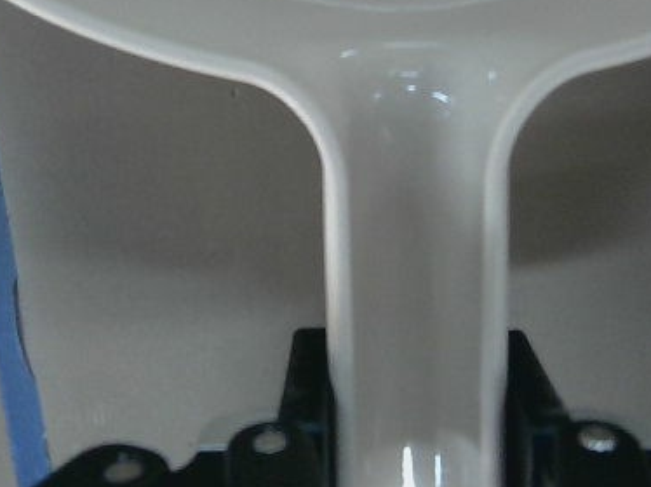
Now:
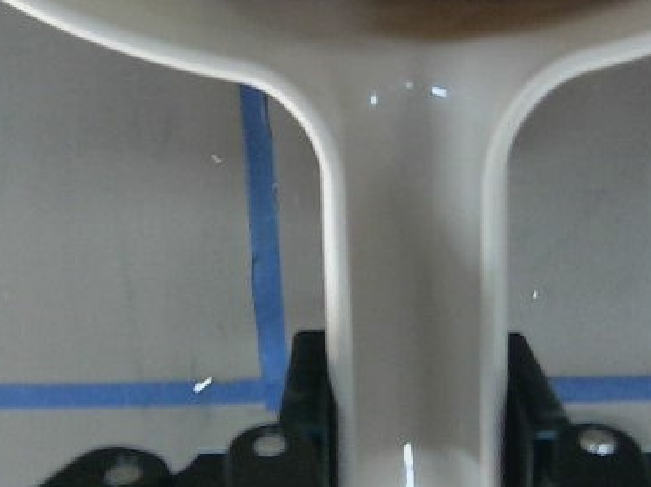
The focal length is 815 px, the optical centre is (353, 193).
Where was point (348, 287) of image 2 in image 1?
moved
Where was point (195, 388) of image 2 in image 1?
out of view
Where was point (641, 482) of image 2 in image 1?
on the gripper
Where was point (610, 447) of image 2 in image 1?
on the gripper
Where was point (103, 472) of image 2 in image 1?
on the gripper
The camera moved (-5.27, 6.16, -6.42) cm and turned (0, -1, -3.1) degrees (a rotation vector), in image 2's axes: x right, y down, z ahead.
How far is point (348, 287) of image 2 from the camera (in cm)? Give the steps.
Same point in image 1: it moved, so can't triangulate
Estimated depth ≈ 14.4 cm
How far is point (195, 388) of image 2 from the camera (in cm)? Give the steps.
Same point in image 1: out of view, so can't triangulate
Estimated depth ≈ 29.5 cm
